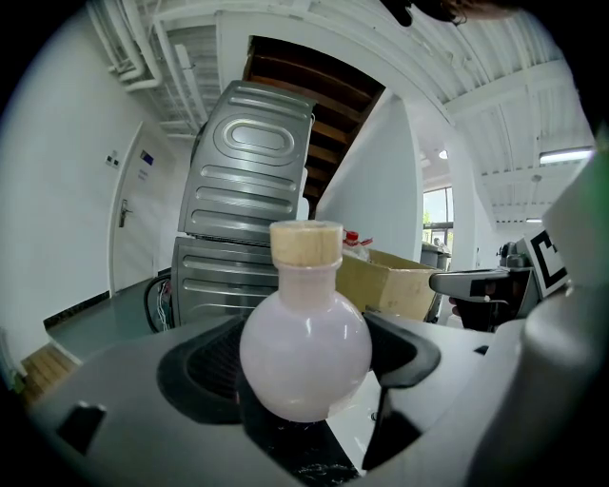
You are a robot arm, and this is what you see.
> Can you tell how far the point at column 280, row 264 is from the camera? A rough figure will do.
Roughly 0.07 m from the viewpoint.
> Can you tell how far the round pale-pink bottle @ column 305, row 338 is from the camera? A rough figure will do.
Roughly 0.06 m from the viewpoint.
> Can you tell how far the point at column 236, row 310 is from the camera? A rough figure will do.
Roughly 0.53 m from the viewpoint.
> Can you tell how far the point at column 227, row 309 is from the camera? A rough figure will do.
Roughly 0.52 m from the viewpoint.
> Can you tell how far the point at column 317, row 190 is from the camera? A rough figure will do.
Roughly 2.04 m from the viewpoint.
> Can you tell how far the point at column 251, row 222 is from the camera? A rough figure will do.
Roughly 0.54 m from the viewpoint.
